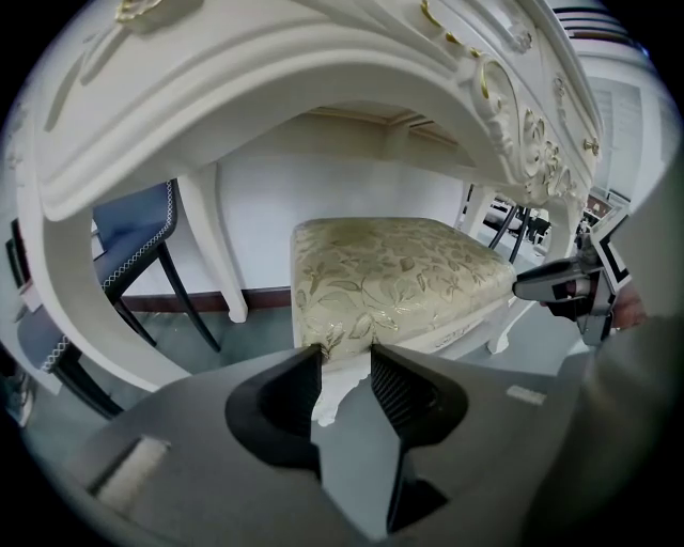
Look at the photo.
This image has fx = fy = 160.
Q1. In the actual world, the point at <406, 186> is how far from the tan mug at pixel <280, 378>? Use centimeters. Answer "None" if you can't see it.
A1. None

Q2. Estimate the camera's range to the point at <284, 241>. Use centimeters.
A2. 49.0 cm

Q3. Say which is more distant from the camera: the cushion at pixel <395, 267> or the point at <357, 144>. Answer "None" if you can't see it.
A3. the point at <357, 144>

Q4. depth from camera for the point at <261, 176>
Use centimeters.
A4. 36.3 cm

